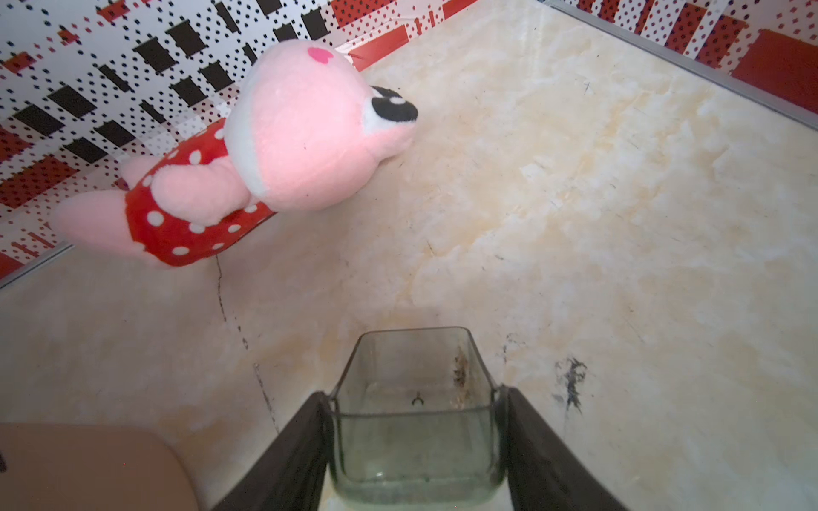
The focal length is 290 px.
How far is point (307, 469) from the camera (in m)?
0.078
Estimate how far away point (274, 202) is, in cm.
16.4
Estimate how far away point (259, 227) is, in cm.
22.7
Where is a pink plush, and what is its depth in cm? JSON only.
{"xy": [308, 133], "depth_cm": 15.3}
